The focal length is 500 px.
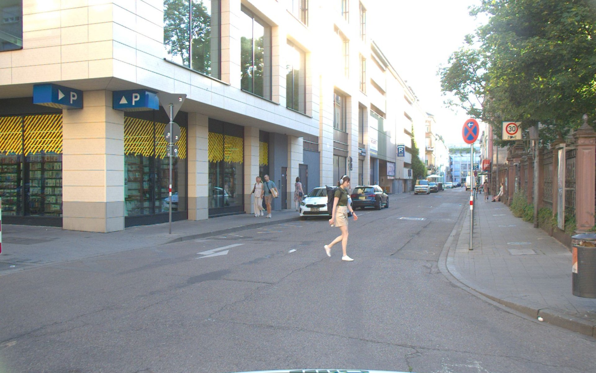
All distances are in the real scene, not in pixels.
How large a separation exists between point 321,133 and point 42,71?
17.3 m

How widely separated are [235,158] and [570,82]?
14528 mm

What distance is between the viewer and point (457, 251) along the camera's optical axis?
12.2 metres

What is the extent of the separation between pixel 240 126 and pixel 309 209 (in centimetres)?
461

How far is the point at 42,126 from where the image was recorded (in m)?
15.1

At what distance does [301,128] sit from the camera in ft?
82.9

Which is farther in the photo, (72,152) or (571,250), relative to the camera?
(72,152)

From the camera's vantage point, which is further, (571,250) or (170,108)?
(170,108)

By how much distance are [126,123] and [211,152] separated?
5.27 m

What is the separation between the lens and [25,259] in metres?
9.62

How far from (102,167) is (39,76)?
272 centimetres

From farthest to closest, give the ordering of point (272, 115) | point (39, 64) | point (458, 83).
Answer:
point (458, 83) → point (272, 115) → point (39, 64)

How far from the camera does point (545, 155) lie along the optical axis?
16829 mm

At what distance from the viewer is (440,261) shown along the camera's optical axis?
10883 millimetres

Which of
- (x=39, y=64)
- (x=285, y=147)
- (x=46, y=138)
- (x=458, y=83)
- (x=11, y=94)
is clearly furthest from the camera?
(x=458, y=83)

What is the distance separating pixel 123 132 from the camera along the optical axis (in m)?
14.5

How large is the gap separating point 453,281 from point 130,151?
1058 cm

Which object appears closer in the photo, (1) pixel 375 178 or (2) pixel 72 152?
(2) pixel 72 152

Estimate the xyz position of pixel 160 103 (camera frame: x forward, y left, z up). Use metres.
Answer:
(14.29, 4.05, 2.17)

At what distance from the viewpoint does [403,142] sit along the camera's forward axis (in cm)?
7179

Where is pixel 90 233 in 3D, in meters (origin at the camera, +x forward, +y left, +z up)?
(14.10, 5.98, -1.33)

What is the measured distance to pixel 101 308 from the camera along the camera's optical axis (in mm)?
6554

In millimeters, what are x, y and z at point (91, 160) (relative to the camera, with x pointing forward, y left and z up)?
(14085, 5933, 625)
